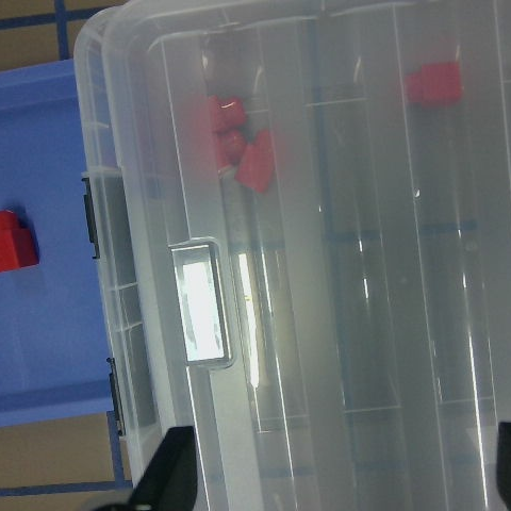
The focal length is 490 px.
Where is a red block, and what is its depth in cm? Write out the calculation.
Pixel: (10, 241)
Edges: (0, 210), (14, 270)
Size in the image = √((14 - 0)² + (270 - 210)²) = 62 px
Real size ≈ 6.1 cm
Distance = focal length × real size / size in the image = 490 × 6.1 / 62 = 48.2 cm
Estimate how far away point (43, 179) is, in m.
0.49
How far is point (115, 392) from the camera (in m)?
0.31
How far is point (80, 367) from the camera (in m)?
0.50
